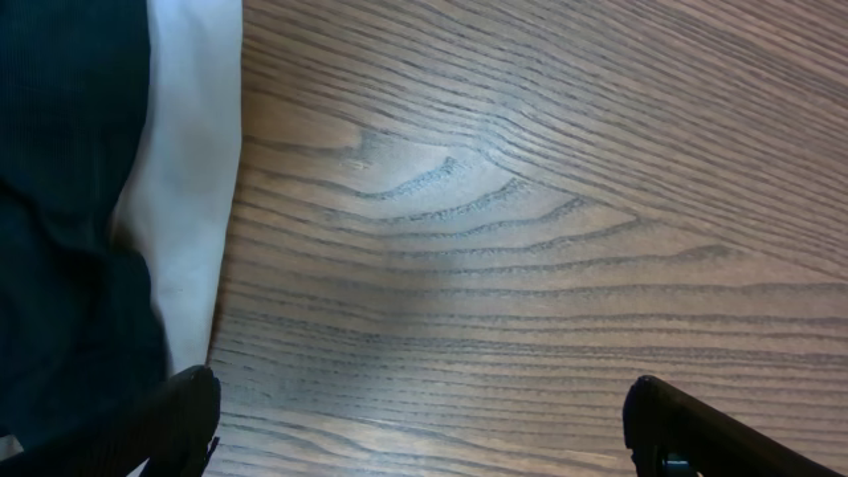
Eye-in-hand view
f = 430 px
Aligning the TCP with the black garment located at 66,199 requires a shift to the left.
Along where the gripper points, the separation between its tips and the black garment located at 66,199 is 46 mm.
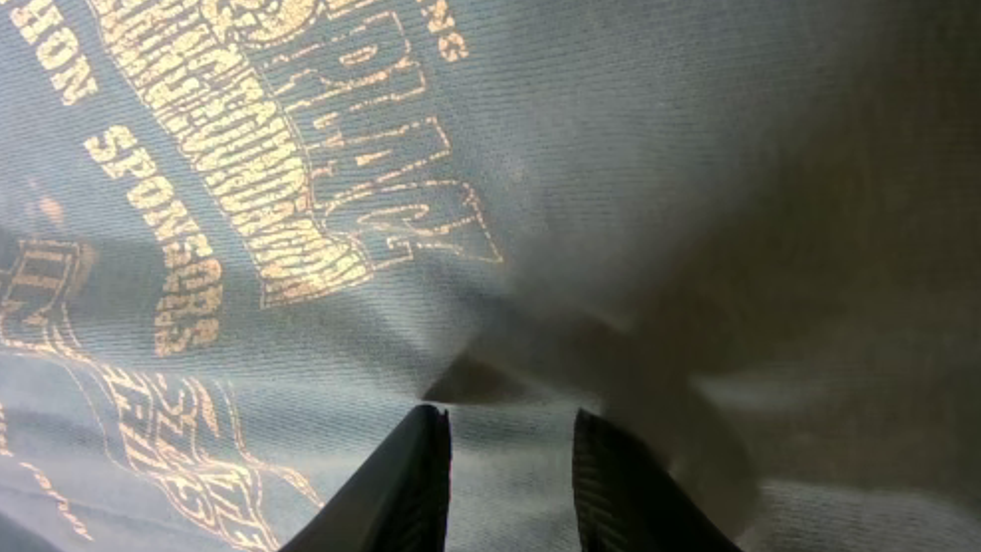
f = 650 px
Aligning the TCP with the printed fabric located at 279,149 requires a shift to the left.
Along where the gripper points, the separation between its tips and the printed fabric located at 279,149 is 13 mm.
